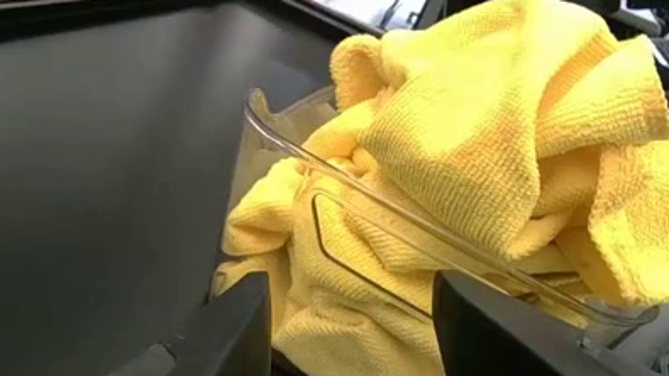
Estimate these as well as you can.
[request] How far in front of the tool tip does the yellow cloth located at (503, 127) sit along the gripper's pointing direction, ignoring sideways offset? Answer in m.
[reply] approx. 0.081 metres
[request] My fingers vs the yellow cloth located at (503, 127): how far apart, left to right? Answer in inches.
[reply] right by 2.2 inches
